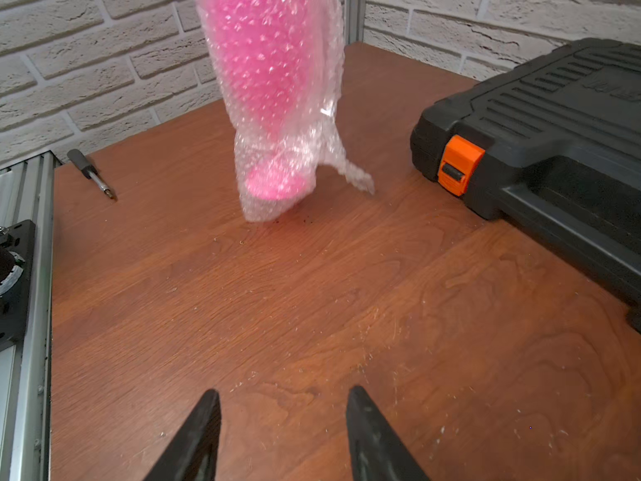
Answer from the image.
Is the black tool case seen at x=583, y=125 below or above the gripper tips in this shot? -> The black tool case seen at x=583, y=125 appears above the gripper tips in the shot.
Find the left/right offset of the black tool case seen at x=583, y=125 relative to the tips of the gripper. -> 25.2 cm to the right or so.
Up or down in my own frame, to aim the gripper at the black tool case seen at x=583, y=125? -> The gripper should go up.
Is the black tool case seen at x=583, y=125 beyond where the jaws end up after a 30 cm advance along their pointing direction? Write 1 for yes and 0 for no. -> 0
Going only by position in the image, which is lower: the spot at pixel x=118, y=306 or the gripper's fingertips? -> In the image, the gripper's fingertips appear lower than the spot at pixel x=118, y=306.
